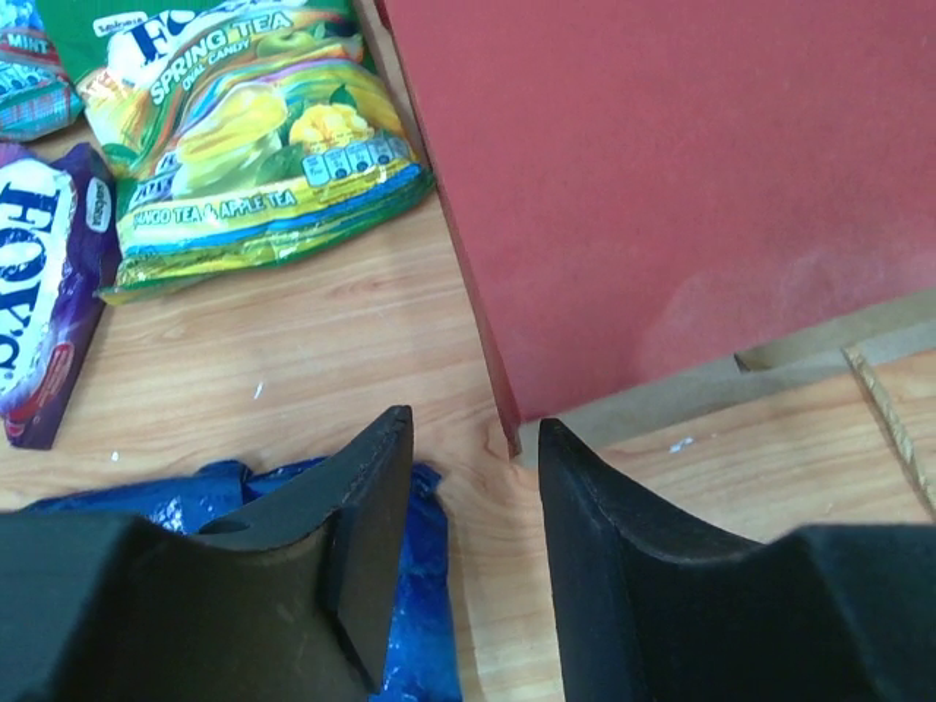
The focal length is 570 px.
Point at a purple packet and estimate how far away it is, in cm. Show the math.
Pixel: (60, 252)
Edge pixels: (59, 160), (59, 424)
Size in the image = 424 − 160 = 264 px
True size ≈ 10.9 cm
Distance = focal length × true size / size in the image = 570 × 10.9 / 264 = 23.5 cm
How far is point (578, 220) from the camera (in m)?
0.106
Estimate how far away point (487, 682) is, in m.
0.194
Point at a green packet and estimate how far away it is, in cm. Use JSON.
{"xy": [244, 120], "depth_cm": 22.1}
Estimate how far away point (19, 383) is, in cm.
21.2
